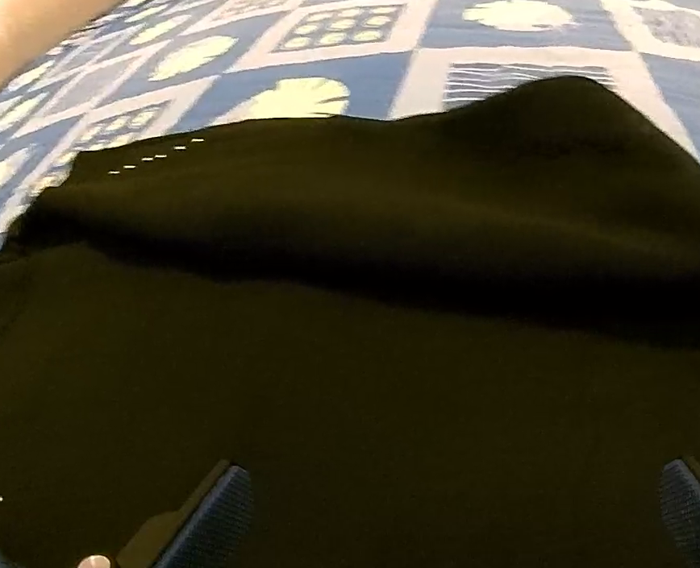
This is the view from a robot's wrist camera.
Can you tell how far pixel [130, 233] is from the camera, in millimeters? Roughly is fine. Number only. -> 290
Can you tell how far pixel [277, 506] is from the camera, in millimeters? Roughly is fine. Number only. -> 165
Can you tell how far pixel [430, 413] is from the camera, in millimeters? Roughly is fine. Number only. -> 179
Can you tell how far pixel [325, 216] is from the camera, in millimeters? Roughly is fine. Number only. -> 242
Can you tell how far pixel [276, 203] is from the camera, in millimeters? Roughly is fine. Number only. -> 253
Can you tell how far pixel [468, 433] is from the camera, in millimeters? Roughly is fine. Number only. -> 170
Guess how far pixel [99, 253] is from the lens. (in millimeters) Roughly is fine. Number only. -> 307
